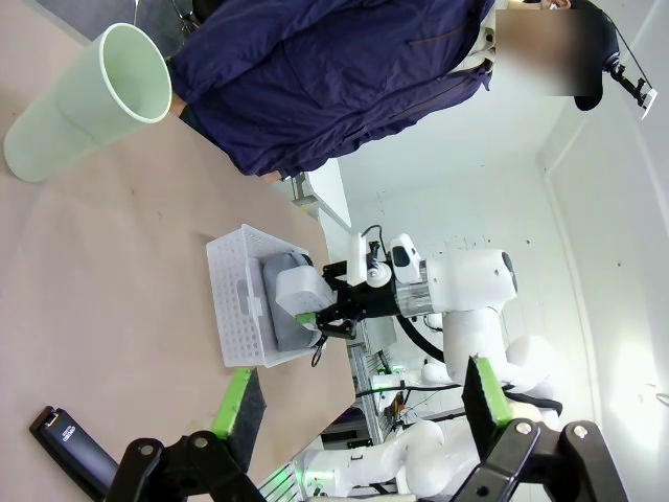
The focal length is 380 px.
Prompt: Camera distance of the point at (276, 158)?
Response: 75.5 cm

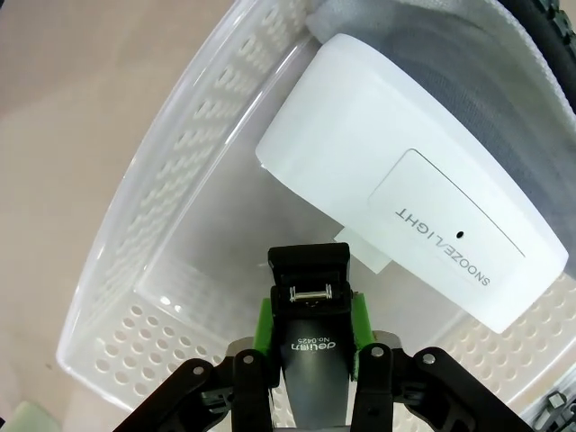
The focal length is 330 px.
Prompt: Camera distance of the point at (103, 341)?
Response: 14.6 cm

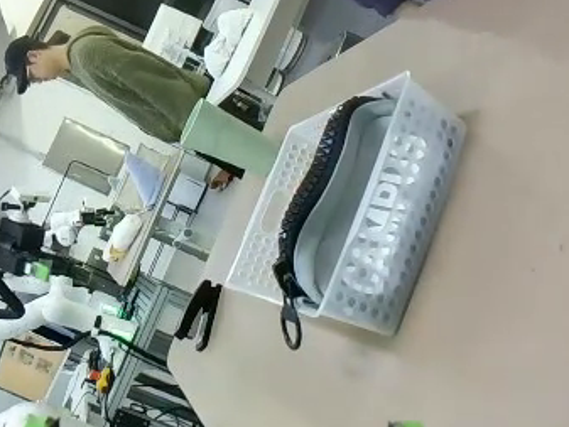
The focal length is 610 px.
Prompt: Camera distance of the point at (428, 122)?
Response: 48.9 cm

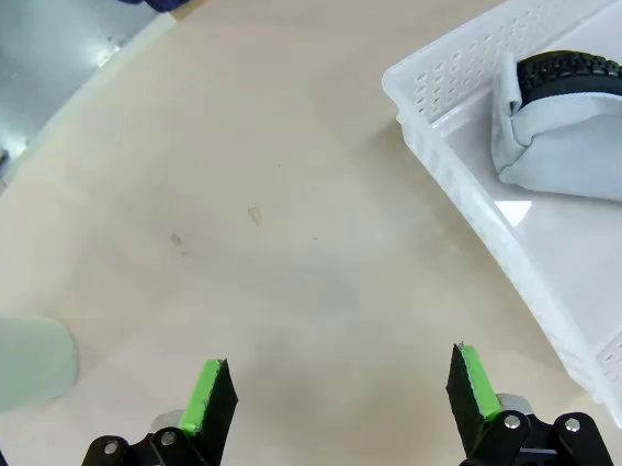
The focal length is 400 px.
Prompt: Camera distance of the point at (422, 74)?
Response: 19.1 cm

